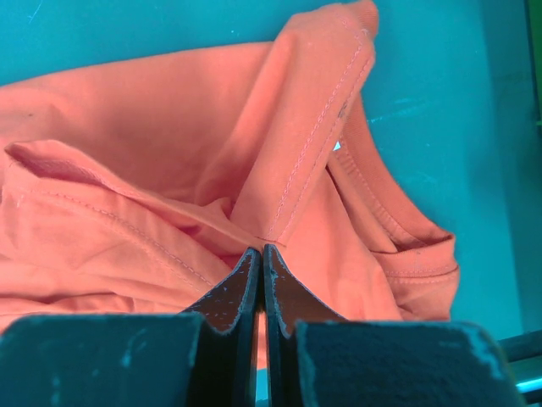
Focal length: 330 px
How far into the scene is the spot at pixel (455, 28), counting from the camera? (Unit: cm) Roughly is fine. about 19 centimetres
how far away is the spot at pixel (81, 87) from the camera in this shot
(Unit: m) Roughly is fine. about 0.18 metres
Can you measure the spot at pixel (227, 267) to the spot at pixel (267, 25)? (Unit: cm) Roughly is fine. about 14 centimetres
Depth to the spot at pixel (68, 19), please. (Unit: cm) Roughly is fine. about 19 centimetres
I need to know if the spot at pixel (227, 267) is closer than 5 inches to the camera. no
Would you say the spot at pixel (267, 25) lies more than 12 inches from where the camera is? no
